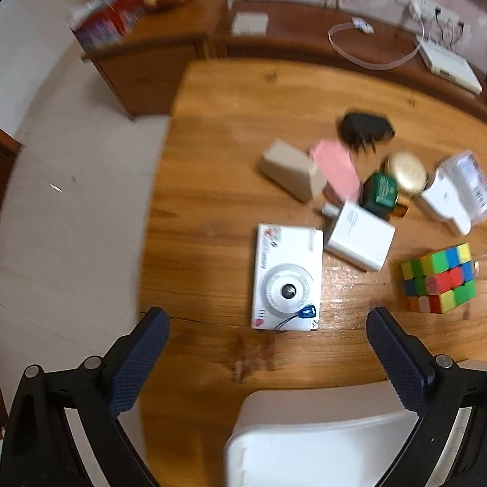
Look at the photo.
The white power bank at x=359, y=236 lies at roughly 21.0 cm from the camera.
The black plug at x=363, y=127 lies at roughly 23.6 cm from the camera.
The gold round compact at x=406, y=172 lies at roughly 23.7 cm from the camera.
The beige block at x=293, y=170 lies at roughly 21.2 cm from the camera.
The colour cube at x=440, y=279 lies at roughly 17.7 cm from the camera.
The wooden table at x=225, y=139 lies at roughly 25.1 cm from the camera.
